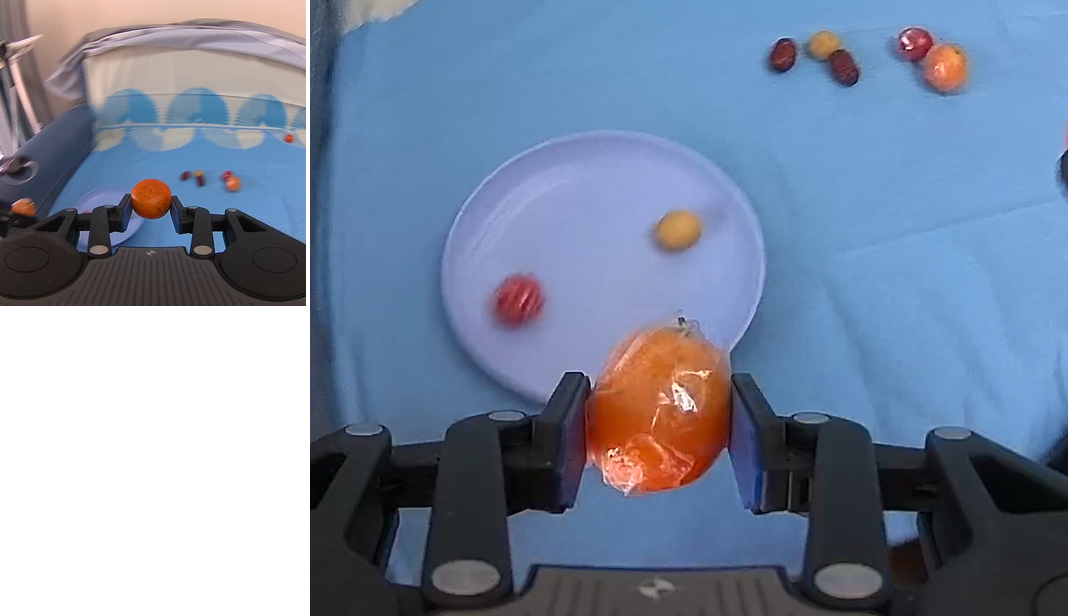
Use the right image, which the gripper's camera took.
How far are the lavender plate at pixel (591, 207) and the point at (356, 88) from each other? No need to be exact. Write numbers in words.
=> two hundred forty-seven millimetres
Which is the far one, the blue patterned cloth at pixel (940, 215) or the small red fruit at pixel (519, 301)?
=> the blue patterned cloth
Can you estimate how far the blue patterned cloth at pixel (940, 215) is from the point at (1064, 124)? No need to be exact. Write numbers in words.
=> one hundred eighty-nine millimetres
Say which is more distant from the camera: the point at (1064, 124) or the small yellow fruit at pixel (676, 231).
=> the point at (1064, 124)
